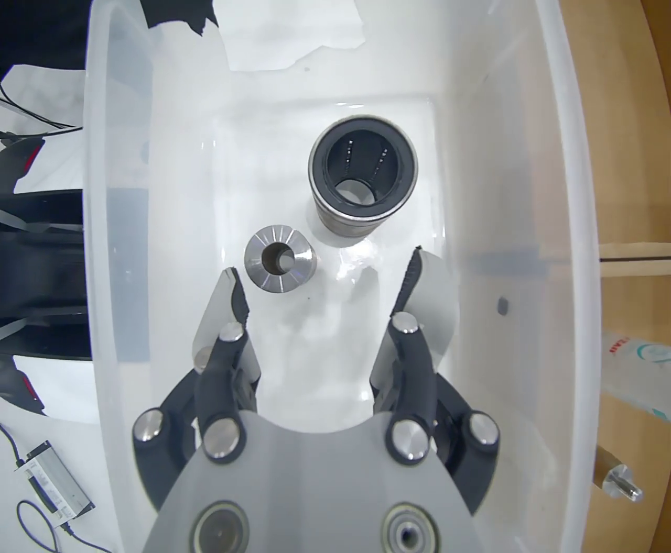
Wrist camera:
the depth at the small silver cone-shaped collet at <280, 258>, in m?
0.145
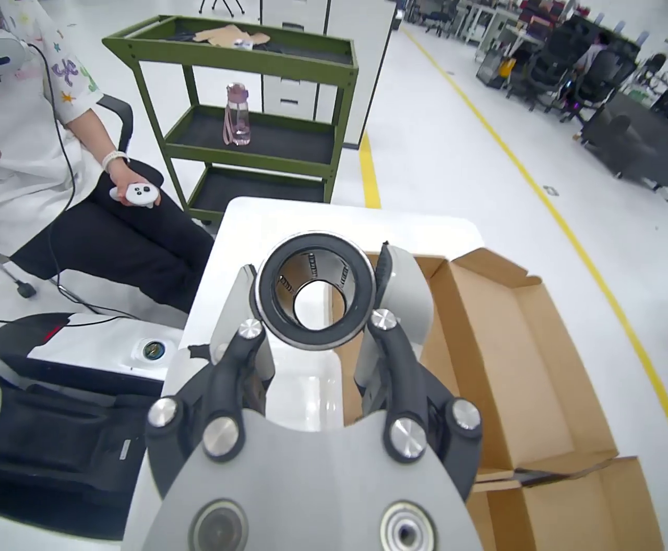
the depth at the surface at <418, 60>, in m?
3.109
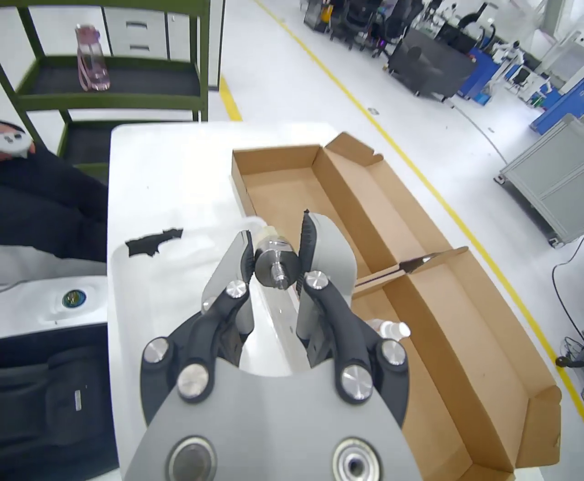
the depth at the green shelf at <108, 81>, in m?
0.780
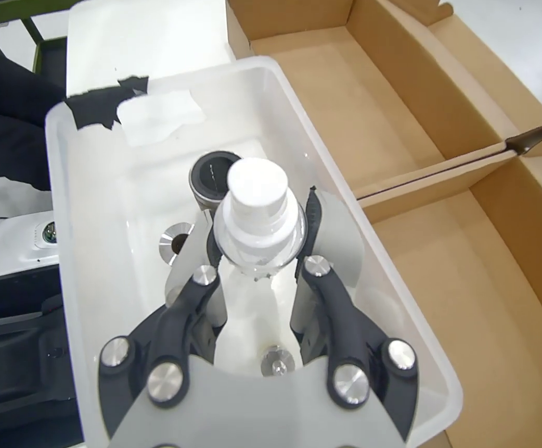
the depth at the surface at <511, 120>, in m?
0.365
